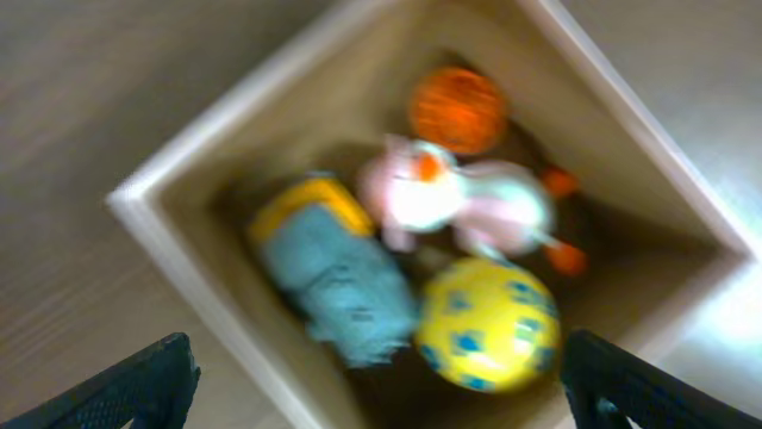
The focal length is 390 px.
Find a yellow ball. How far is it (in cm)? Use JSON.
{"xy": [488, 334], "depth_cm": 17.2}
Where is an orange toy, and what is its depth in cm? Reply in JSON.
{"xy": [458, 109], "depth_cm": 22.3}
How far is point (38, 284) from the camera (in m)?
0.254
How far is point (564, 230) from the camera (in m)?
0.251
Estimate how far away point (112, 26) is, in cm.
25.9
